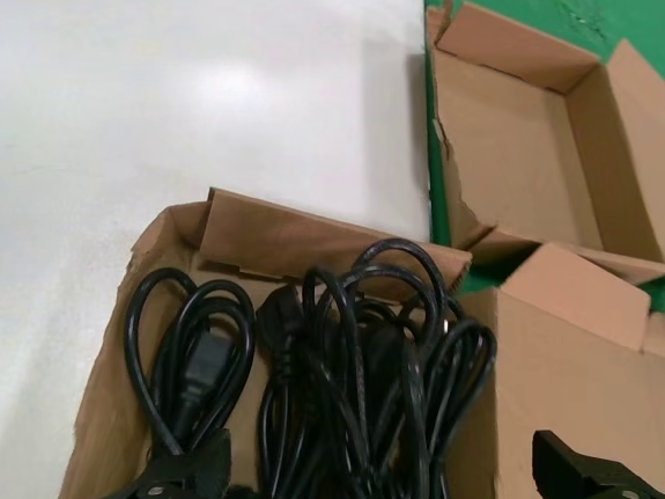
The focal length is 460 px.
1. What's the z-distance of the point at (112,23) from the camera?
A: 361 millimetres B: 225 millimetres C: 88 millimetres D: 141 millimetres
A
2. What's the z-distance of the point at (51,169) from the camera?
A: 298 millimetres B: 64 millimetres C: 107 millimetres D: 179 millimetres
A
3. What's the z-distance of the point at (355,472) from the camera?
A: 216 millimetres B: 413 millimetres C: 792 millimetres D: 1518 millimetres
A
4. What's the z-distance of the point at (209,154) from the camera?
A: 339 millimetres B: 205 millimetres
A
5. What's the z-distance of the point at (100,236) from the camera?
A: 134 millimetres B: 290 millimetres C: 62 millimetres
B
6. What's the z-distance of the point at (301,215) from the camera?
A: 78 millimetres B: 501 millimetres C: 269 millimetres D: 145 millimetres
C
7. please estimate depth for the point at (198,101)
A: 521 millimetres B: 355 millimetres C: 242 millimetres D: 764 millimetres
B
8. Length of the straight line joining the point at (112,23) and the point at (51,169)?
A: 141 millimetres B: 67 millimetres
A
